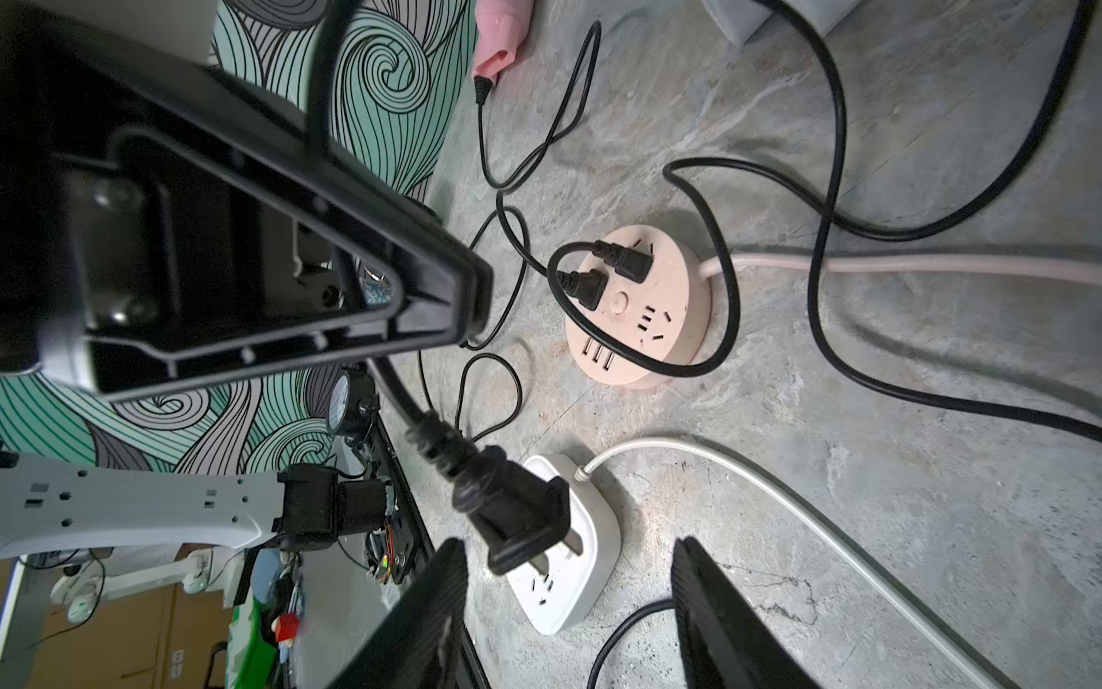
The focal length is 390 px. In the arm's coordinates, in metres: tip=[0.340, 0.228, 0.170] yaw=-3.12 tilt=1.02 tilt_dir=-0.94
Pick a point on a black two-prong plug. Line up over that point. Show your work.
Black two-prong plug: pixel (519, 525)
Going straight down, the gripper lands at: (772, 516)
Gap right in the picture ≈ -0.015 m
Gap up in the picture ≈ 0.007 m, after correcting for the viewing angle (in raw pixels, the point is below the landing spot)
Picture right, in the arm's axes = (cos(yaw), sin(yaw)) = (cos(-3.12), sin(-3.12)) = (-1.000, -0.022)
Picture up, in the arm's axes = (-sin(yaw), cos(yaw)) = (0.022, -1.000)
Move = gap right × picture right + gap up × picture up = -0.015 × (-1.000, -0.022) + 0.007 × (0.022, -1.000) = (0.015, -0.007) m
Goal = tip + move = (0.340, 0.228) + (0.015, -0.007) = (0.355, 0.221) m
Distance to move = √(0.015² + (-0.007)²) = 0.017 m
Already lined up (within 0.02 m)? 0.017 < 0.02, so yes
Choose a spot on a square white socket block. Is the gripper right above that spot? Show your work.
Square white socket block: pixel (596, 513)
Going straight down, the gripper lands at: (772, 516)
Gap right in the picture ≈ -0.107 m
Gap up in the picture ≈ -0.004 m
Picture right, in the arm's axes = (cos(yaw), sin(yaw)) = (cos(-3.12), sin(-3.12)) = (-1.000, -0.022)
Picture up, in the arm's axes = (-sin(yaw), cos(yaw)) = (0.022, -1.000)
Move = gap right × picture right + gap up × picture up = -0.107 × (-1.000, -0.022) + (-0.004) × (0.022, -1.000) = (0.107, 0.006) m
Goal = tip + move = (0.340, 0.228) + (0.107, 0.006) = (0.447, 0.234) m
Distance to move = √(0.107² + 0.006²) = 0.107 m
Lined up (within 0.02 m)? 0.107 ≥ 0.02, so no
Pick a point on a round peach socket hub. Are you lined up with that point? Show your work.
Round peach socket hub: pixel (641, 304)
Going straight down, the gripper lands at: (772, 516)
Gap right in the picture ≈ -0.053 m
Gap up in the picture ≈ 0.121 m
Picture right, in the arm's axes = (cos(yaw), sin(yaw)) = (cos(-3.12), sin(-3.12)) = (-1.000, -0.022)
Picture up, in the arm's axes = (-sin(yaw), cos(yaw)) = (0.022, -1.000)
Move = gap right × picture right + gap up × picture up = -0.053 × (-1.000, -0.022) + 0.121 × (0.022, -1.000) = (0.056, -0.120) m
Goal = tip + move = (0.340, 0.228) + (0.056, -0.120) = (0.396, 0.108) m
Distance to move = √(0.056² + (-0.120)²) = 0.132 m
Lined up (within 0.02 m)? 0.132 ≥ 0.02, so no
